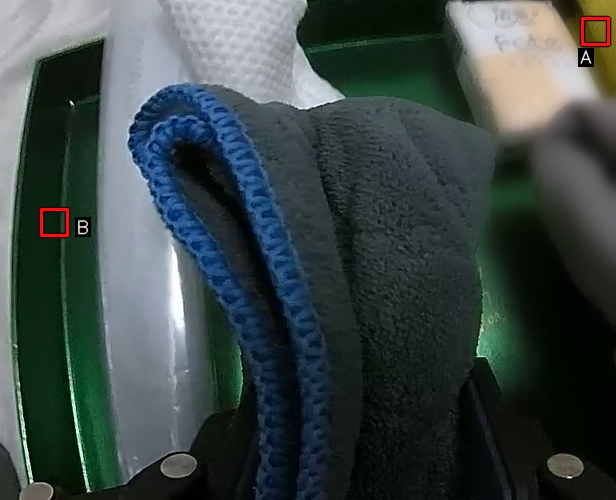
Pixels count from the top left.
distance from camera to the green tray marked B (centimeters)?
~17.9 centimetres
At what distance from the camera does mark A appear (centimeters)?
~17.2 centimetres
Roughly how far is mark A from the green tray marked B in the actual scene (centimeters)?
~24.0 centimetres
